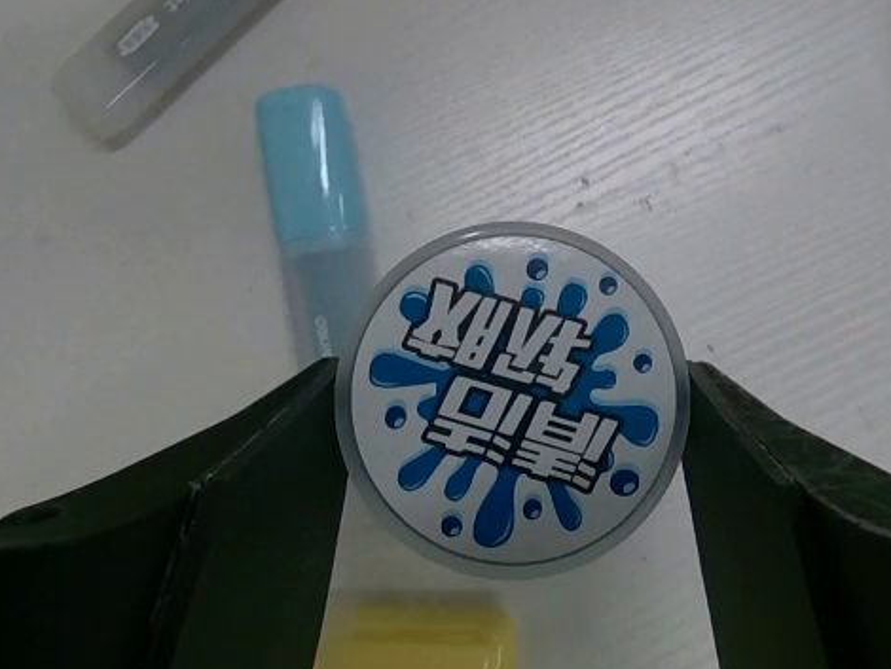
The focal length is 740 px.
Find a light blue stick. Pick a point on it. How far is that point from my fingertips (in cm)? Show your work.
Where the fingertips would meet: pixel (516, 375), depth ≈ 14.9 cm
Light blue stick: pixel (313, 209), depth ≈ 19.4 cm
Ahead = object depth - fingertip depth = 19.4 - 14.9 = 4.5 cm
Right of the fingertips ≈ -5.5 cm
Down from the fingertips ≈ -3.9 cm
Straight-line distance = √(ahead² + right² + down²) = √(4.5² + (-5.5)² + (-3.9)²) = 8.1 cm
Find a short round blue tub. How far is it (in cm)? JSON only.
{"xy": [512, 389], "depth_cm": 13.2}
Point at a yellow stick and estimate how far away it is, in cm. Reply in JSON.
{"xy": [412, 664], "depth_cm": 18.5}
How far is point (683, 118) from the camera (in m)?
0.215
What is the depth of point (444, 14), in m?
0.216
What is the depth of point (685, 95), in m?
0.215
